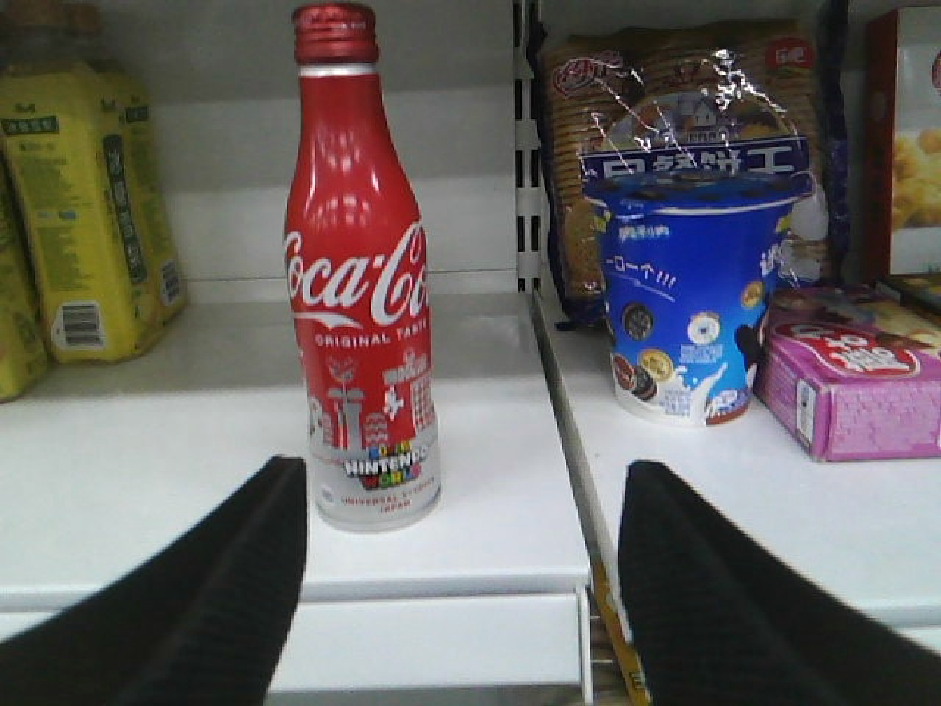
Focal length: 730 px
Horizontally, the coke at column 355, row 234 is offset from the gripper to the left.
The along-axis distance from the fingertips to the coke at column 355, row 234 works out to 139 mm.
